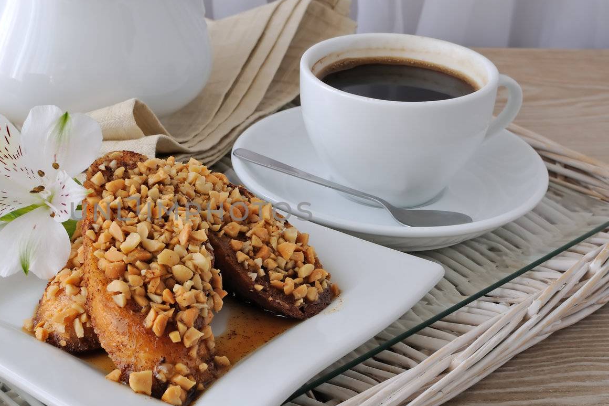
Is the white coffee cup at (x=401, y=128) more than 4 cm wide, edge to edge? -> yes
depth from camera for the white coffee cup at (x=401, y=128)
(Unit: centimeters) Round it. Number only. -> 56
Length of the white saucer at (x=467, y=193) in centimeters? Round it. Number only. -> 16
